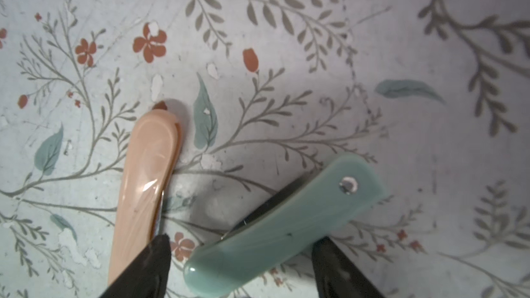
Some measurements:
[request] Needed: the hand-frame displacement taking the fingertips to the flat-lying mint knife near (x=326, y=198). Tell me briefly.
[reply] Head 1.3 inches right, 1.0 inches up and 0.2 inches forward.
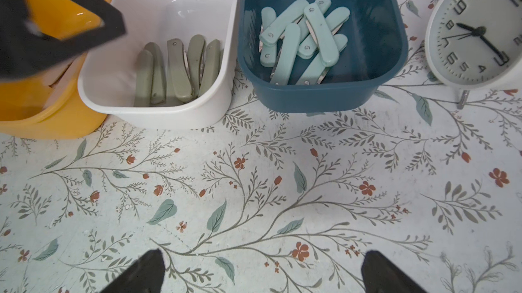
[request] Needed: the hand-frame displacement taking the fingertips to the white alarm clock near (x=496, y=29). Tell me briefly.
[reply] Head 8.1 inches right, 3.6 inches up and 5.9 inches forward.
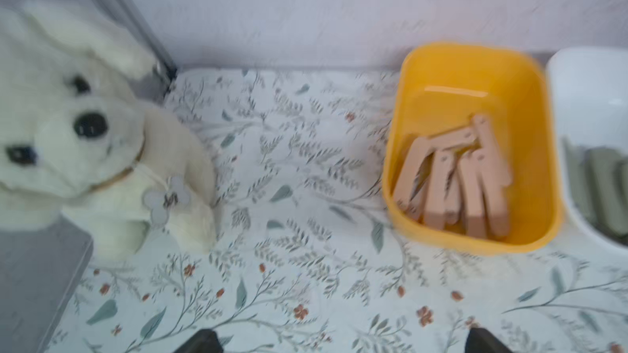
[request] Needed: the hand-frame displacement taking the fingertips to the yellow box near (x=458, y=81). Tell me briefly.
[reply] Head 6.0 inches right, 2.0 inches up and 13.0 inches forward.
